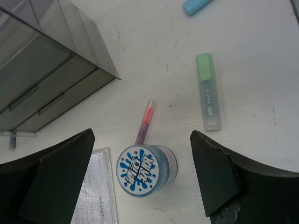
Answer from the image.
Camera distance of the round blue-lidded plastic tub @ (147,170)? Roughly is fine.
That's 22 cm.
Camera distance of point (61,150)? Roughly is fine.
That's 10 cm.
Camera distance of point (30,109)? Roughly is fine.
That's 32 cm.
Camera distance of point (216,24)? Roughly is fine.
That's 29 cm.
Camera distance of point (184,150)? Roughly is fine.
That's 28 cm.
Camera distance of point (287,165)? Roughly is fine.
That's 22 cm.
